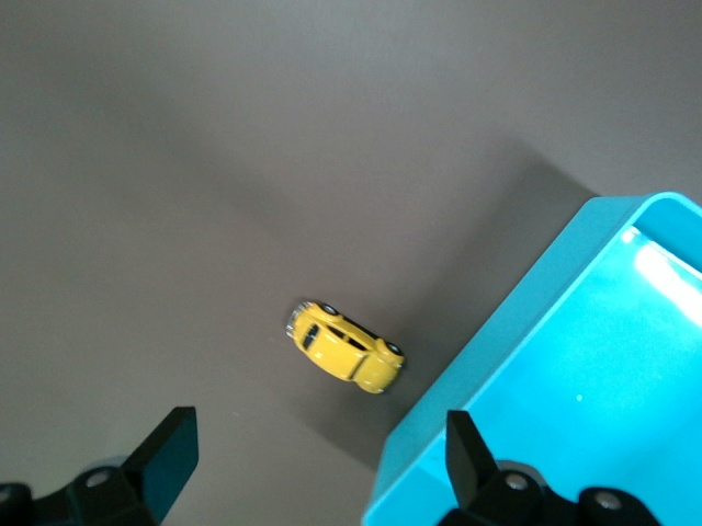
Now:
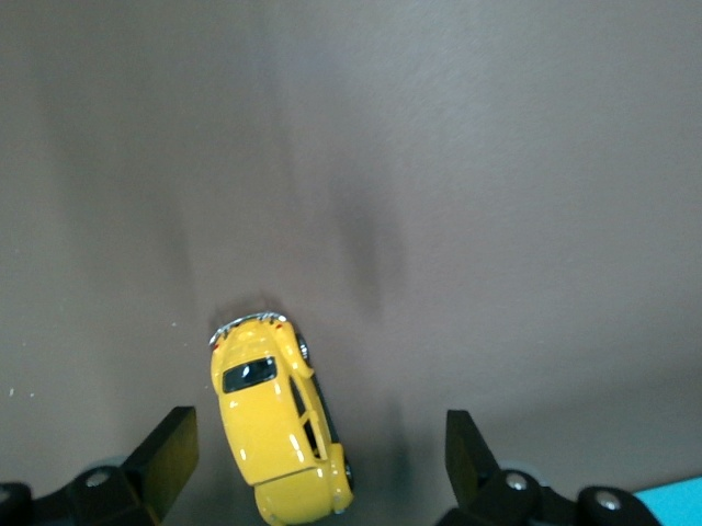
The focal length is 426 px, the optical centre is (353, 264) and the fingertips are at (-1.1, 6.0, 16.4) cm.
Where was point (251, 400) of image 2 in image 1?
[322, 347]
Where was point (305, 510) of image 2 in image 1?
[384, 376]
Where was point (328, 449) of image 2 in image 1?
[372, 344]
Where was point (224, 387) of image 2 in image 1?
[306, 349]
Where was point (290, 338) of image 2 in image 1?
[317, 309]
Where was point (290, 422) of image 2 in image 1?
[341, 344]
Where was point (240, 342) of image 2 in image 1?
[299, 326]
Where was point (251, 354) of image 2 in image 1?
[306, 328]
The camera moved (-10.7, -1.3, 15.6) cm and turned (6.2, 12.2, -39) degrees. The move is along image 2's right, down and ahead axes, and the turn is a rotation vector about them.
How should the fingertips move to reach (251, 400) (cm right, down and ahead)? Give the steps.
In image 1: (322, 347)
Lens distortion: small
With the camera's turn undone = (322, 347) rotated by (-6.2, -12.2, 39) degrees = (167, 326)
Shift in x = 167 - 251 = -84 px
Pixels from centre = 167 - 353 = -186 px
Depth = (focal length · move right - pixels from centre · move ahead) / shift = (426 · (-10.7) - (-186) · 15.6) / (-84) = (-4558.2 - (-2901.6)) / (-84) = -1656.6 / (-84) = 19.7 cm
Right of the camera = (x - centre x) · depth / focal length = (251 - 353) · 19.7 / 426 = -4.7 cm
Down from the camera = (y - centre y) · depth / focal length = (400 - 264) · 19.7 / 426 = 6.3 cm
Offset = (right, down, depth) - fingertips = (-4.7, 6.3, 19.7) - (-1.1, 6.0, 16.4) = (-3.6, 0.3, 3.3) cm
Is that point where the fingertips would close? no
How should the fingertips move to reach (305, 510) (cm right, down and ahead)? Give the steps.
In image 1: (384, 376)
Lens distortion: small
With the camera's turn undone = (384, 376) rotated by (-6.2, -12.2, 39) degrees = (201, 390)
Shift in y = 390 - 510 = -120 px
Pixels from centre = 390 - 264 = 126 px
Depth = (focal length · move down - pixels from centre · move ahead) / shift = (426 · (-1.3) - 126 · 15.6) / (-120) = (-553.8 - 1965.6) / (-120) = -2519.4 / (-120) = 21.0 cm
Right of the camera = (x - centre x) · depth / focal length = (305 - 353) · 21.0 / 426 = -2.4 cm
Down from the camera = (y - centre y) · depth / focal length = (510 - 264) · 21.0 / 426 = 12.1 cm
Offset = (right, down, depth) - fingertips = (-2.4, 12.1, 21.0) - (-1.1, 6.0, 16.4) = (-1.3, 6.1, 4.6) cm
Is that point where the fingertips would close? no
